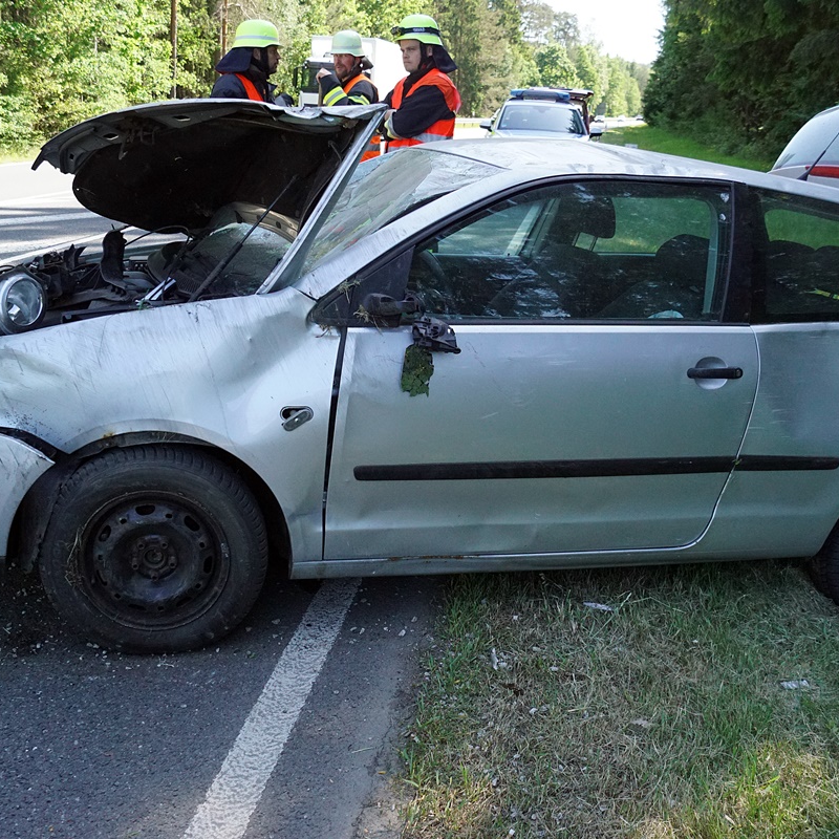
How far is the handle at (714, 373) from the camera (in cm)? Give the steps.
Edges: (686, 373), (743, 372)
Real size ~ 16.5 cm
Size in pixels = sqrt((743 - 686)**2 + (373 - 372)**2) = 57 px
Focal length ~ 940 px
Depth = focal length * real size / size in pixels = 940 * 16.5 / 57 = 272.1 cm
